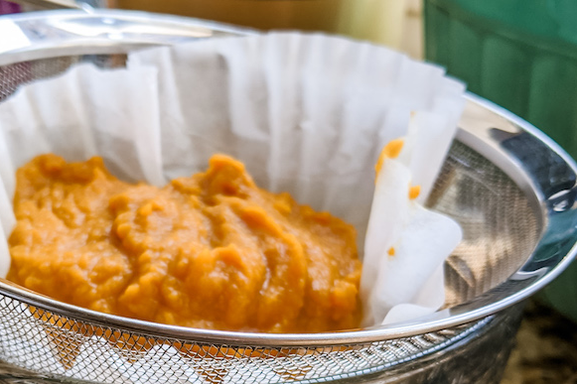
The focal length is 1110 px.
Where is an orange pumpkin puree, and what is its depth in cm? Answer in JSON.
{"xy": [184, 250], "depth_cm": 29.0}
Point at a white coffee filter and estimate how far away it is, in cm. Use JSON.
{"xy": [258, 124], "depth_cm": 35.0}
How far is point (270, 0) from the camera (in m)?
0.39
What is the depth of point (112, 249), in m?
0.30
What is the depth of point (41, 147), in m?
0.34
